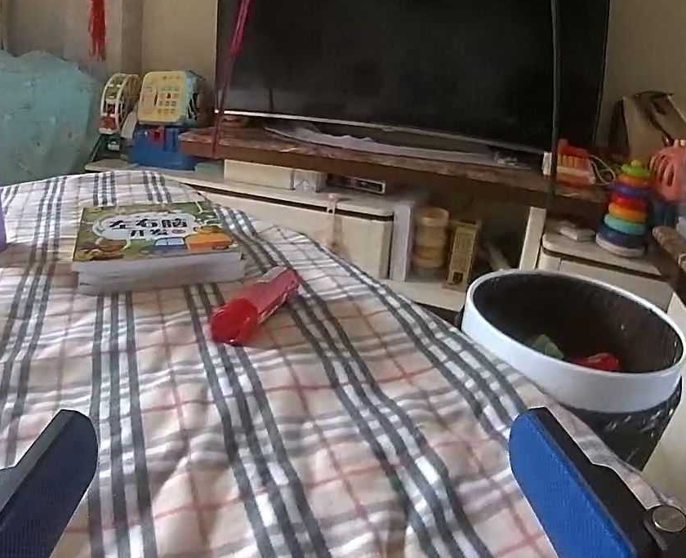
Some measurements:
In this photo, does the point at 82,18 lie less than 0.7m from the point the shot was taken from?

no

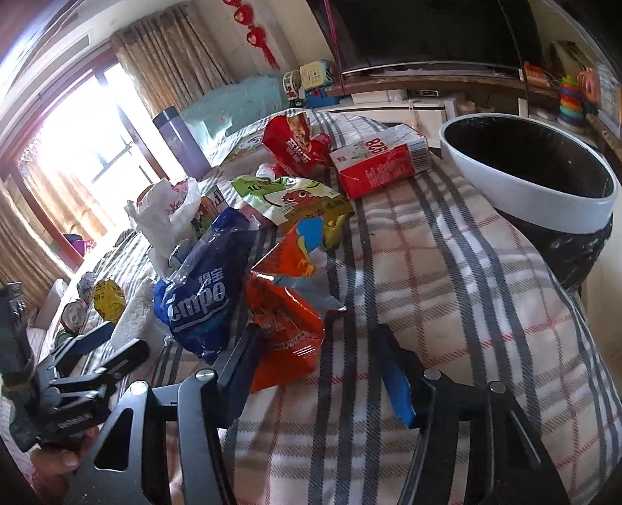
In this photo, does the point at 465,194 lie less than 0.076m from the point the shot was taken from?

no

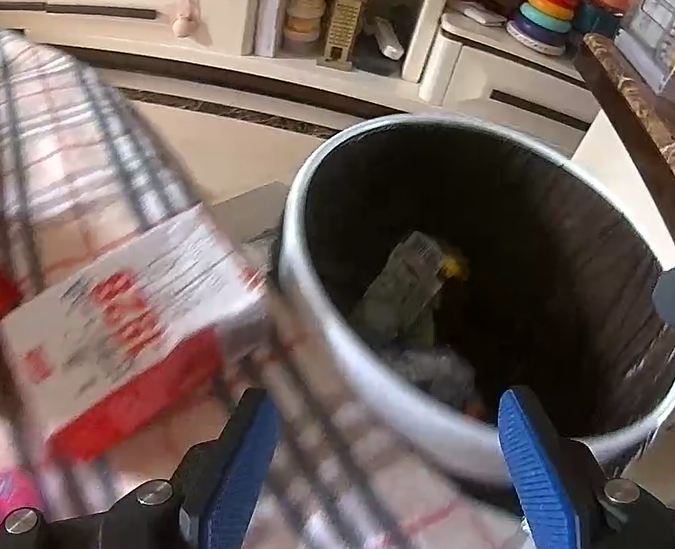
In this photo, does the point at 259,528 lie less than 0.2m from the point the shot was taken from?

yes

